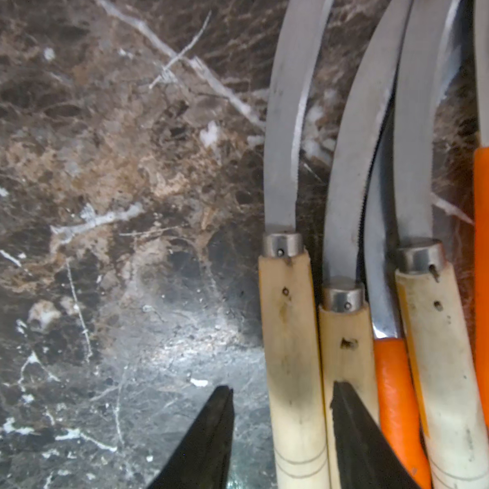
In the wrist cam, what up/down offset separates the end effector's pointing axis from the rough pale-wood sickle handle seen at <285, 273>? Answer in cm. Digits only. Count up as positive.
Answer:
3.4
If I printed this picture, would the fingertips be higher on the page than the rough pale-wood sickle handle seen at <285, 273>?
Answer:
no
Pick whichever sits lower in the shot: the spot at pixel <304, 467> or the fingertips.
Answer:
the spot at pixel <304, 467>
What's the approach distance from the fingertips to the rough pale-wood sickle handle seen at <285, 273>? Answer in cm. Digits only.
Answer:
2.2
